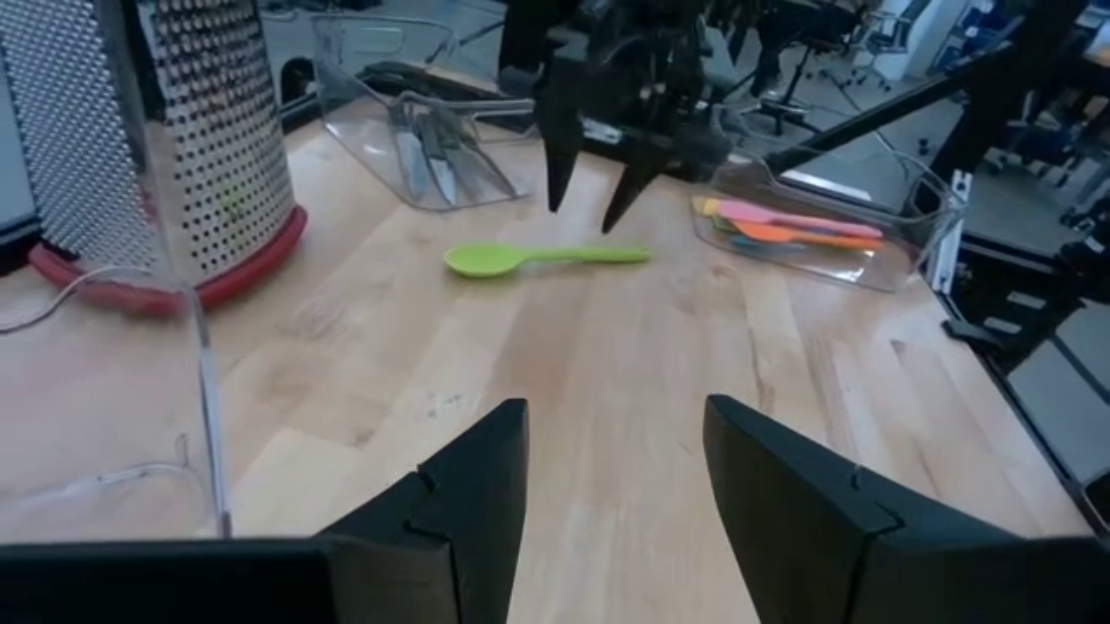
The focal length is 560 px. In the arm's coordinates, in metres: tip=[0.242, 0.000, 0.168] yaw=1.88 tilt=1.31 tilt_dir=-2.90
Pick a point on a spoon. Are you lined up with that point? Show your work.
Spoon: pixel (476, 260)
Going straight down, the gripper lands: below the image
Offset right in the image: about -0.042 m
Offset up in the image: about 0.318 m
Image right, in the arm's axes = (cos(yaw), sin(yaw)) = (cos(1.88), sin(1.88)) = (-0.304, 0.953)
Image up, in the arm's axes = (-sin(yaw), cos(yaw)) = (-0.953, -0.304)
Move = offset right * image right + offset up * image up = -0.042 * (-0.304, 0.953) + 0.318 * (-0.953, -0.304) = (-0.290, -0.137) m
Target = tip + move = (0.242, 0.000) + (-0.290, -0.137) = (-0.048, -0.137) m
Distance to move = sqrt((-0.290)^2 + (-0.137)^2) = 0.321 m
Lined up (within 0.02 m)? 0.321 >= 0.02, so no
